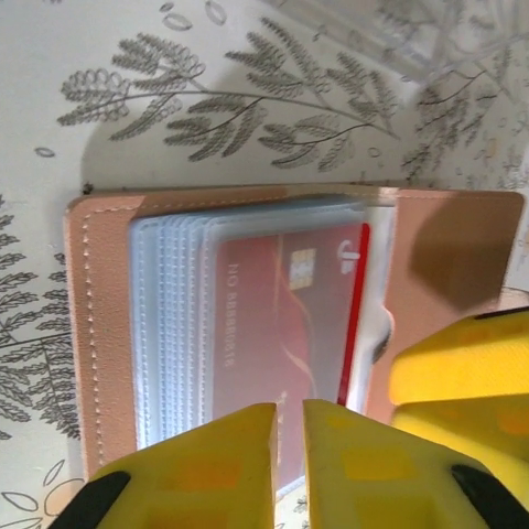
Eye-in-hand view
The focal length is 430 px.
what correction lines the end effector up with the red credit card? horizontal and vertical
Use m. Left 0.001 m, up 0.016 m.
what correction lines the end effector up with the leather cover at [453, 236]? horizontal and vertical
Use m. Right 0.064 m, up 0.010 m.
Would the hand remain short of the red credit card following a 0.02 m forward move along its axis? Yes.
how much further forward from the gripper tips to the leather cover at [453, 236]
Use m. 0.084 m.
